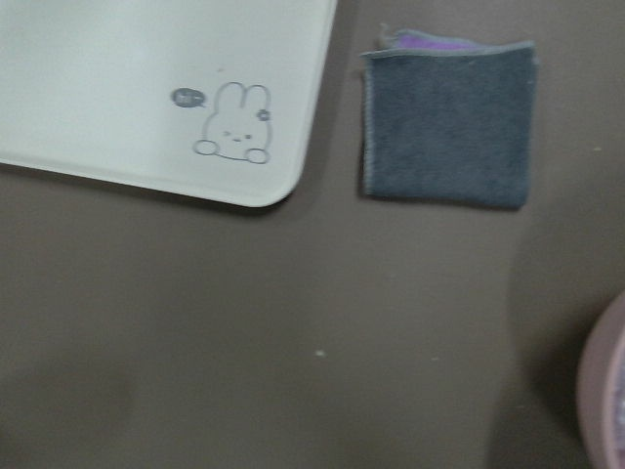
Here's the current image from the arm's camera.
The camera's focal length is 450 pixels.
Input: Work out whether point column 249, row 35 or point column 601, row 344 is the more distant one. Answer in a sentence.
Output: The farther one is point column 249, row 35.
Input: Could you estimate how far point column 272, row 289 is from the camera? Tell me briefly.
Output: About 34 centimeters from the camera.
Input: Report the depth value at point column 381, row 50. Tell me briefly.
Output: Roughly 35 centimeters.
